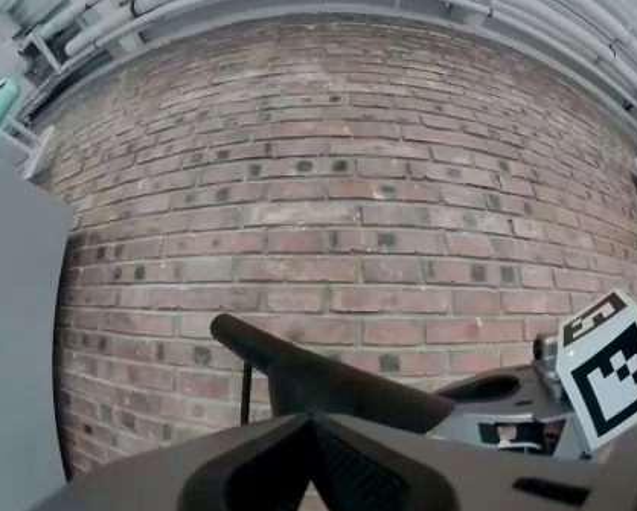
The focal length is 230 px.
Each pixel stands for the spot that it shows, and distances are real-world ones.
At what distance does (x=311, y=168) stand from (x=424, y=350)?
1.454ft

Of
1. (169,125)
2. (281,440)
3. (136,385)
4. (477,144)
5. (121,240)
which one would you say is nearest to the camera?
(281,440)

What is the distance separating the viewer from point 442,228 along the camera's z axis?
1.520 feet

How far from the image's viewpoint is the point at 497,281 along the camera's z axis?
423mm

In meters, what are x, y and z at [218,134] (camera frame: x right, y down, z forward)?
(-0.255, -0.327, 0.565)

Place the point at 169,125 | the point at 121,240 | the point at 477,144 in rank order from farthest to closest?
the point at 169,125 → the point at 477,144 → the point at 121,240

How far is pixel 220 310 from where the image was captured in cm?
41.5

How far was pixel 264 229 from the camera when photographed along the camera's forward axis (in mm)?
470

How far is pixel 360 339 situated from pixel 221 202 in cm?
41.2

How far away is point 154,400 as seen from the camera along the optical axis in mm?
351

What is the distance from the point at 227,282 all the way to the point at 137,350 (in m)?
0.260

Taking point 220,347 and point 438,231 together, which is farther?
point 438,231

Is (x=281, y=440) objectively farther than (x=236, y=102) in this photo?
No

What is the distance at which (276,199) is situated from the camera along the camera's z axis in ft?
1.612

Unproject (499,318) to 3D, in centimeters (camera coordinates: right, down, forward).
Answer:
(37.7, 11.2, 39.8)

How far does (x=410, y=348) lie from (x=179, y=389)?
18.32 inches

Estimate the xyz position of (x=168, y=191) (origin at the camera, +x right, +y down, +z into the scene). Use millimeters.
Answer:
(-367, -173, 515)

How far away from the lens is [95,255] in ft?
1.541

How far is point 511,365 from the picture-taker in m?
0.363

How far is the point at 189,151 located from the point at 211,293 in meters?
0.396

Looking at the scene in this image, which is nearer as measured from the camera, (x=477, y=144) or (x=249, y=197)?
(x=249, y=197)

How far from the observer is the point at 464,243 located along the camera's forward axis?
45.2cm

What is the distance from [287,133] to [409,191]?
1.047 ft
